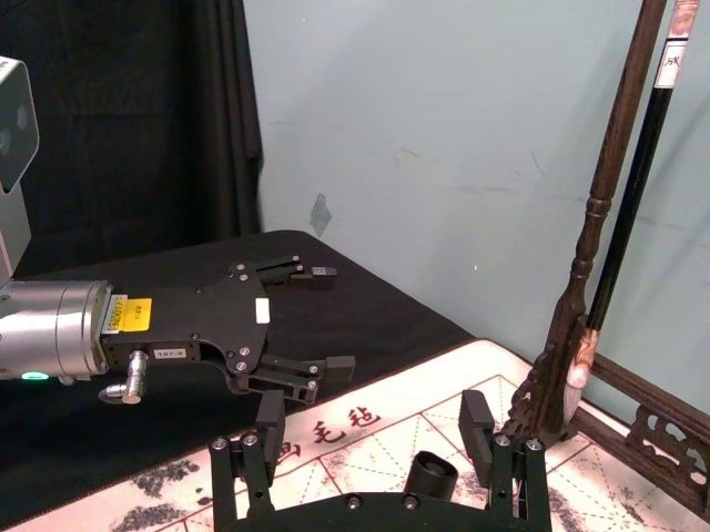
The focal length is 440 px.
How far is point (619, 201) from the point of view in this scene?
0.35 metres

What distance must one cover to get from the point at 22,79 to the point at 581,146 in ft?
1.26

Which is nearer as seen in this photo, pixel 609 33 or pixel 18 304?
pixel 18 304

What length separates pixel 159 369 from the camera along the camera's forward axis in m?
0.43

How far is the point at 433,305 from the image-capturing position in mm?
568

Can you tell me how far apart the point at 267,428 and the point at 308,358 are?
1.013 feet

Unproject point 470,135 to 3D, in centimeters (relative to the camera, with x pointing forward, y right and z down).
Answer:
(46.3, 12.6, -13.9)

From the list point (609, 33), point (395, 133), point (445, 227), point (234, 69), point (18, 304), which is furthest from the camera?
point (234, 69)

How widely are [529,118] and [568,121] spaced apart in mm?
39

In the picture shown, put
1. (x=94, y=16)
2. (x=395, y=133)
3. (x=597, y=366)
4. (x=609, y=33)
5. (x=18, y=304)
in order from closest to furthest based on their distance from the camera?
(x=18, y=304) → (x=597, y=366) → (x=609, y=33) → (x=395, y=133) → (x=94, y=16)

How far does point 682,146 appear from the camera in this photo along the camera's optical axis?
310mm

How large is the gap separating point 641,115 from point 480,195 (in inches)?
6.60

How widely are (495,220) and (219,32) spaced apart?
2.121ft

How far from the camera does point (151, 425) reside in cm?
36.5

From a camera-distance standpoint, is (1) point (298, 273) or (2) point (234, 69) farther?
(2) point (234, 69)

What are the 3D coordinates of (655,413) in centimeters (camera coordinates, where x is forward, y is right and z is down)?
(25.8, 18.1, 8.8)

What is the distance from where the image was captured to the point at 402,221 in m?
0.58

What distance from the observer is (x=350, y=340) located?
19.15 inches

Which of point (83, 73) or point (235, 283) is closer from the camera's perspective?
point (235, 283)

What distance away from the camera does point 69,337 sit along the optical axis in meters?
0.24

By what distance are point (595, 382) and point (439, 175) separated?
27.0cm

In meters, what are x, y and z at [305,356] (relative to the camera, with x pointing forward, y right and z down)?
(0.459, -0.049, 0.095)

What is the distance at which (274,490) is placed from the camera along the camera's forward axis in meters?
0.31
